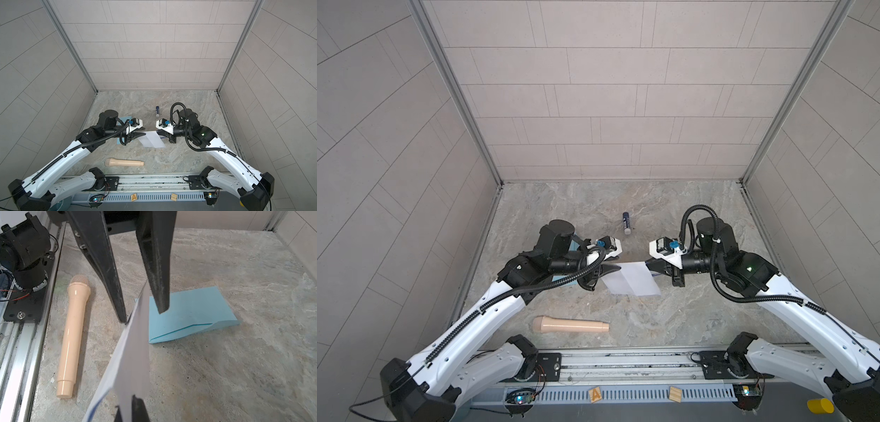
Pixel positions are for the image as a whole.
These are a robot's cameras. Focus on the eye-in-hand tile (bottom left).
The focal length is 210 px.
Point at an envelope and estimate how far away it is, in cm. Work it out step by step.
Pixel: (186, 311)
Edges: (185, 290), (194, 333)
Size in pixels = √((194 - 185)² + (333 - 290)²) = 44 px
True size ≈ 10.7 cm
Depth = focal length × true size / size in pixels = 210 × 10.7 / 44 = 51.1 cm
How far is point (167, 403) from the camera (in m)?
0.363
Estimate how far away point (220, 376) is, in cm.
40.2
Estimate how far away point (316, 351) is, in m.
0.457
